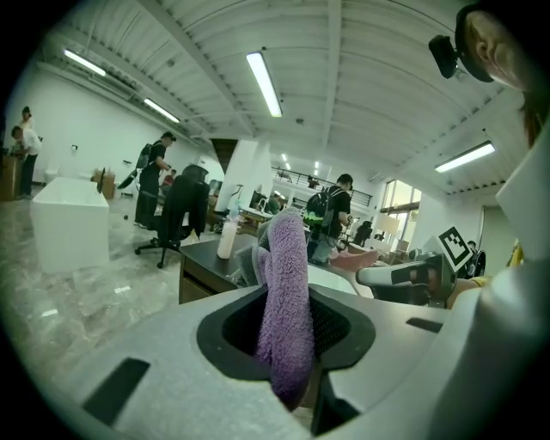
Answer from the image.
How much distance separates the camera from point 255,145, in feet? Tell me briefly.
The distance between the lens and point 255,145 is 11.6 ft.

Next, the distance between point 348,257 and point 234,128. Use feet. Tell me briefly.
The estimated distance from point 234,128 to point 348,257 is 14.4 ft.

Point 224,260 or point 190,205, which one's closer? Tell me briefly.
Depth-wise, of point 190,205 and point 224,260, the nearer is point 224,260.

